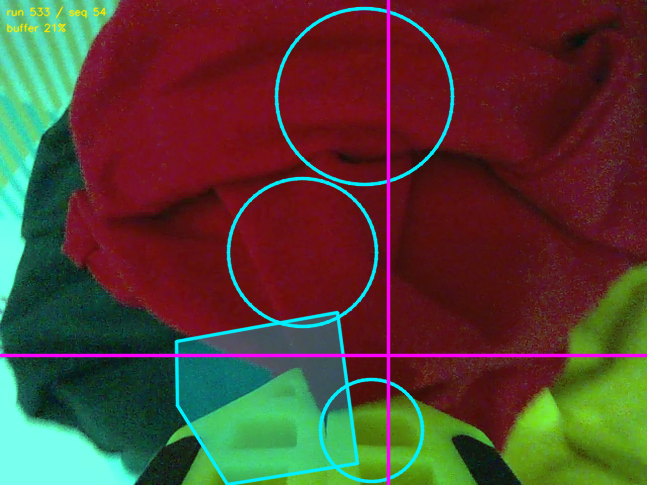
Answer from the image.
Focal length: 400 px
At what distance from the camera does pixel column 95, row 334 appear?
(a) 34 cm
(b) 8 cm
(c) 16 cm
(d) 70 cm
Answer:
c
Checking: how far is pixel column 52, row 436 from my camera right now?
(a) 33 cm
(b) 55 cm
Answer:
a
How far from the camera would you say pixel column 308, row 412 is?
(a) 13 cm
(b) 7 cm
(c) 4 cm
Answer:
b
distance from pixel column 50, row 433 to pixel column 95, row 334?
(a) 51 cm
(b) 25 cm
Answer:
b
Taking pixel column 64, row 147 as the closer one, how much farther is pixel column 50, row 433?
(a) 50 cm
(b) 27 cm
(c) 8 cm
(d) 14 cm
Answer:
d
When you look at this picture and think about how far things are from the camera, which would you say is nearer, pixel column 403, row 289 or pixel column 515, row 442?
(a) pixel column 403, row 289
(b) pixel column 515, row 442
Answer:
a
